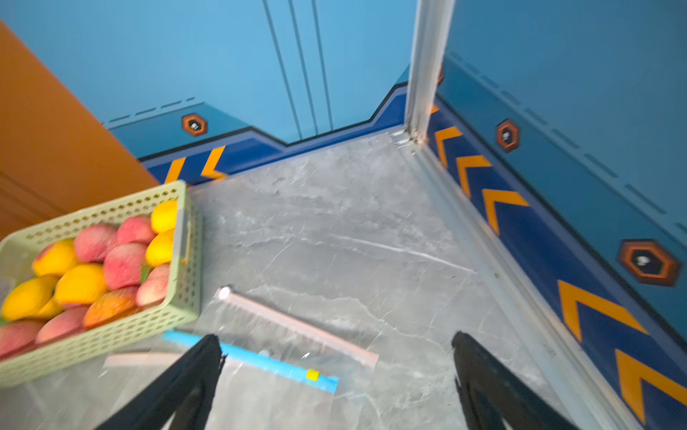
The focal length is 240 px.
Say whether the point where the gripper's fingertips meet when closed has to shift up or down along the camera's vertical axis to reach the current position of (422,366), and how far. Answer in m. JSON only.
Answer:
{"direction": "down", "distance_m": 0.128}

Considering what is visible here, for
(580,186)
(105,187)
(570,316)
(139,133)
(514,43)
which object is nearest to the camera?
(580,186)

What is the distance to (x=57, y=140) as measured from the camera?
410 millimetres

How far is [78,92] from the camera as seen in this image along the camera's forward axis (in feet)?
1.225

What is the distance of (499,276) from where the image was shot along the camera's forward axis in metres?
0.357

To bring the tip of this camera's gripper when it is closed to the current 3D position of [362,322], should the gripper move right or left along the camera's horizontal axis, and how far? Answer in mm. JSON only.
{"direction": "right", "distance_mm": 35}

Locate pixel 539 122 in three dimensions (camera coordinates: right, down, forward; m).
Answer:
(0.255, -0.102, 0.300)

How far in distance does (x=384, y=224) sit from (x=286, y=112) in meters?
0.286

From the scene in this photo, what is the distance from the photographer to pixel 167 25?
1.137 ft

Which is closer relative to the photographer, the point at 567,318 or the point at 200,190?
the point at 567,318

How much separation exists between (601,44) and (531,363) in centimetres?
32.0

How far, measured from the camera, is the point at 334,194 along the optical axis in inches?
18.30

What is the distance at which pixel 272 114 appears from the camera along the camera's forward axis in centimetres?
48.3

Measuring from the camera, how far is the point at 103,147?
1.443ft

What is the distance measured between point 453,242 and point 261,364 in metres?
0.321

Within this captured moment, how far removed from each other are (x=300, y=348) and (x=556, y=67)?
0.436 metres

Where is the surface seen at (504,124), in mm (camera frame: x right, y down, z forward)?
(246, -117, 351)

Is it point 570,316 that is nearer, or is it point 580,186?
point 580,186

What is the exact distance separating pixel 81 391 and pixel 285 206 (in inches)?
14.39

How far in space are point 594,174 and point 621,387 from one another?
0.241 meters

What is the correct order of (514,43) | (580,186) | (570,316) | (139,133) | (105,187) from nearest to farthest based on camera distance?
(580,186)
(514,43)
(570,316)
(139,133)
(105,187)

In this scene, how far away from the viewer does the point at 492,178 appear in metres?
0.402

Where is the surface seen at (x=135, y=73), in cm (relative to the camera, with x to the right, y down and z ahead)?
(-31.3, -19.9, 37.6)

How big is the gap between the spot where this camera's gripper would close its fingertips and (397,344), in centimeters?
25.6

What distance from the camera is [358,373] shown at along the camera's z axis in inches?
11.75

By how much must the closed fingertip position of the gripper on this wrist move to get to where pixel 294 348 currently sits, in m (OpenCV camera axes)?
(-0.056, 0.122, 0.227)
